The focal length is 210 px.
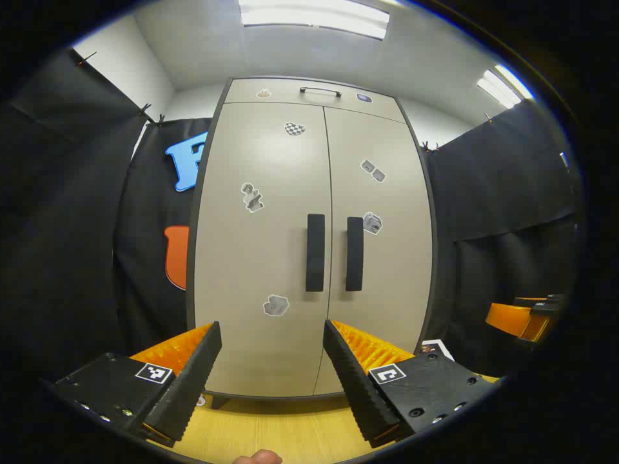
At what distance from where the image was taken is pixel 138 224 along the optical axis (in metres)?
0.586

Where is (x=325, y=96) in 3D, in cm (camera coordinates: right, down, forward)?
(5.6, -37.8, 40.8)

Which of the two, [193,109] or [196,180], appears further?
[193,109]

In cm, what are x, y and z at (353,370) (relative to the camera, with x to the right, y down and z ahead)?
(2.5, 7.6, 7.8)

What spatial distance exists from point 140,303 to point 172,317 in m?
0.149

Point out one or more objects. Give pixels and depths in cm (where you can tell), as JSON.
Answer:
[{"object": "double-door shoe cabinet", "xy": [312, 238], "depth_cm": 31.4}, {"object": "pale wooden floor", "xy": [281, 432]}]

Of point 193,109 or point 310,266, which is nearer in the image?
point 310,266

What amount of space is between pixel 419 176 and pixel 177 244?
788 millimetres

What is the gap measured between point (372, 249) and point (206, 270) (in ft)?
0.915

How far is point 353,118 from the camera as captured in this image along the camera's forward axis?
39.9 centimetres

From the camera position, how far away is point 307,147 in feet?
1.224

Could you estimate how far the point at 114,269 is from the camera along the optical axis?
1.632ft

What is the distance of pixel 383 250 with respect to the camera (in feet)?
1.109

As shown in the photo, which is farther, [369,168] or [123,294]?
[123,294]

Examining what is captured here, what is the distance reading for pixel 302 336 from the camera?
0.998 feet

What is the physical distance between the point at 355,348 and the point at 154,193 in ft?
2.893

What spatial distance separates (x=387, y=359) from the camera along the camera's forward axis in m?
0.083

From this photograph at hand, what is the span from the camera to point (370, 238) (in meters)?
0.341
